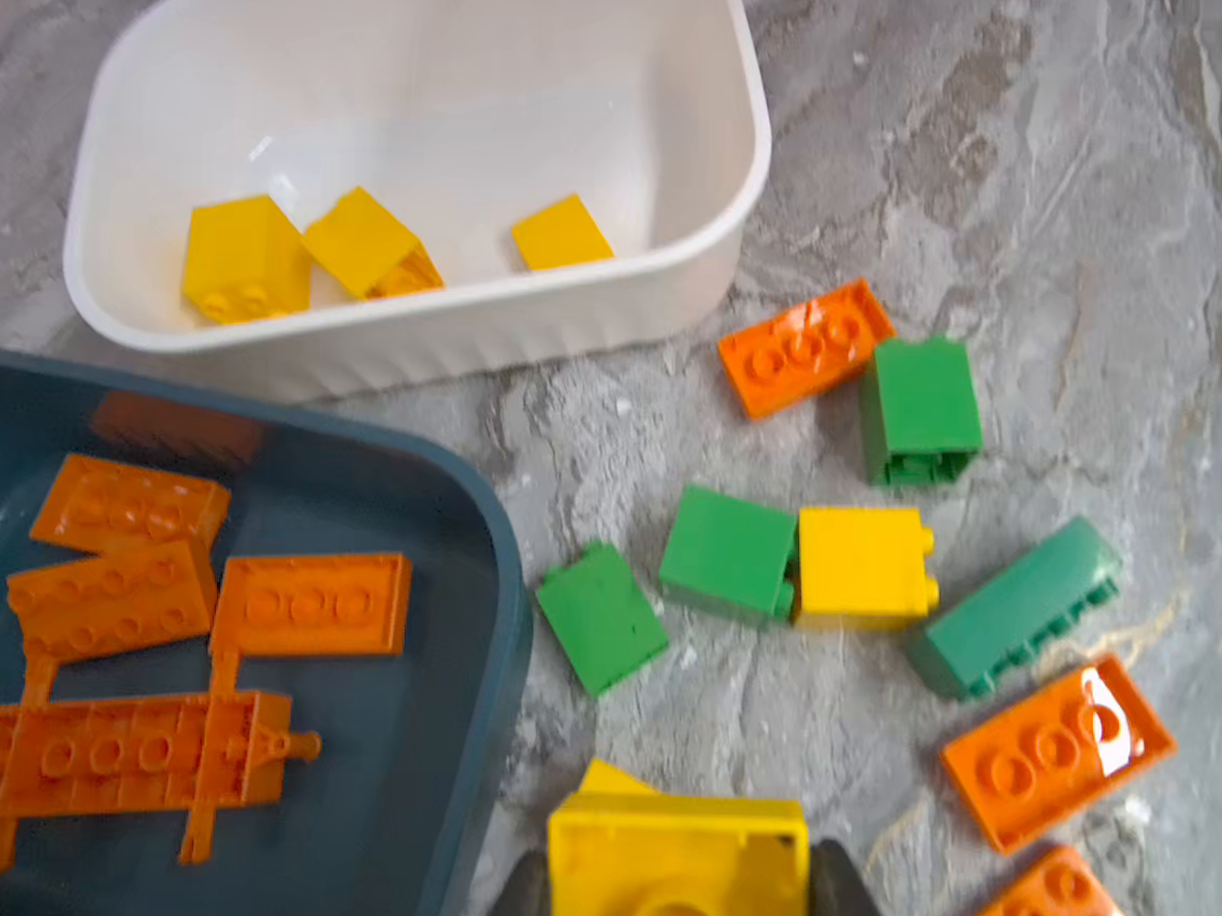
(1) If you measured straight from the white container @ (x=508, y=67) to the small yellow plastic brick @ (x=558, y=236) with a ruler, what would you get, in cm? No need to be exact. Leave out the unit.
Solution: 10
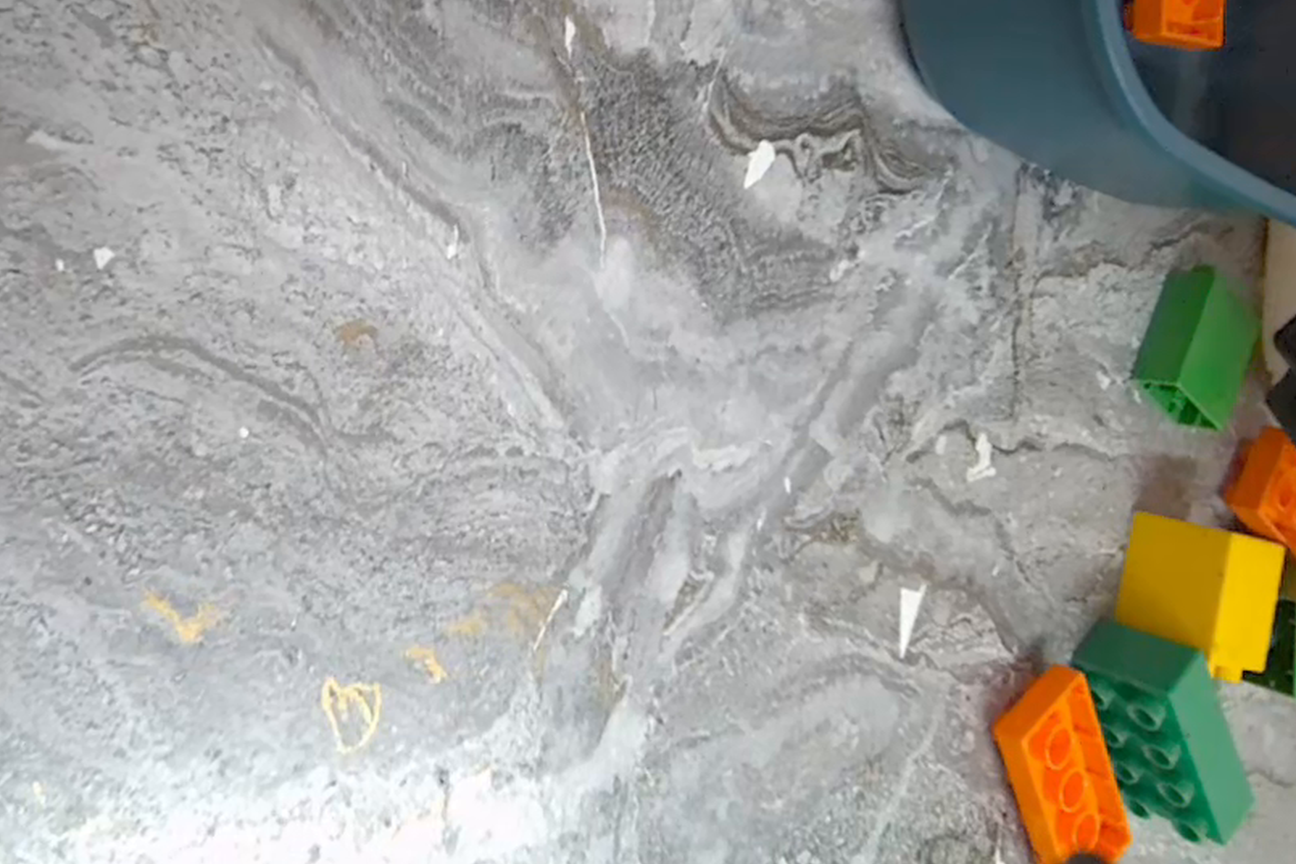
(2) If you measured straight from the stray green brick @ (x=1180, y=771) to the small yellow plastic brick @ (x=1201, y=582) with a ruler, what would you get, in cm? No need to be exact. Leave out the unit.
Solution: 5
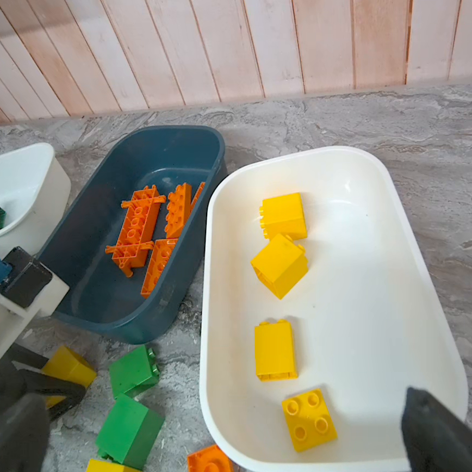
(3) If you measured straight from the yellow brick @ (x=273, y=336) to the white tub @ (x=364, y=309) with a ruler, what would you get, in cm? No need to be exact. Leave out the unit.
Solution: 8
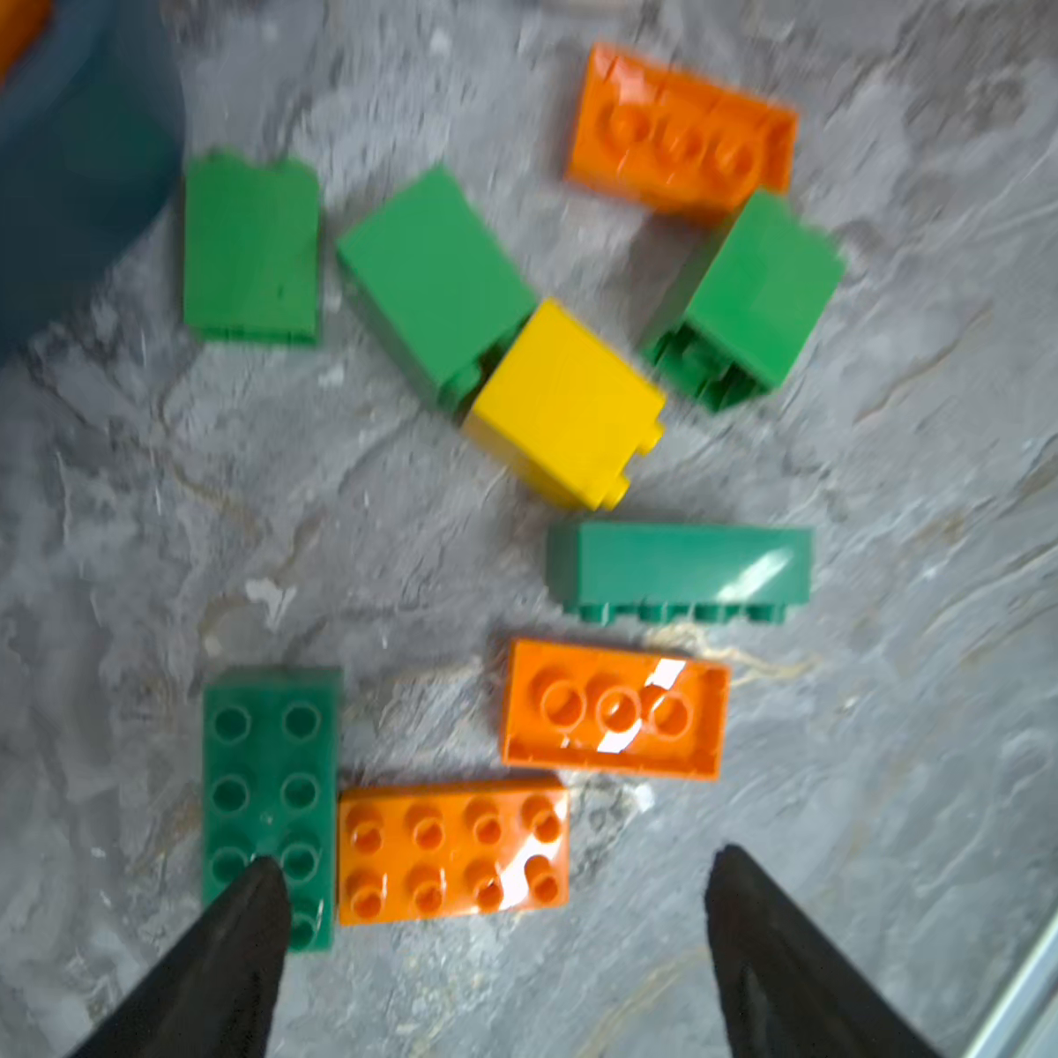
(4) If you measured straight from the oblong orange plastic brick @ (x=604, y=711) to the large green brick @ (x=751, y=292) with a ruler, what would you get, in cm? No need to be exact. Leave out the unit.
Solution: 11
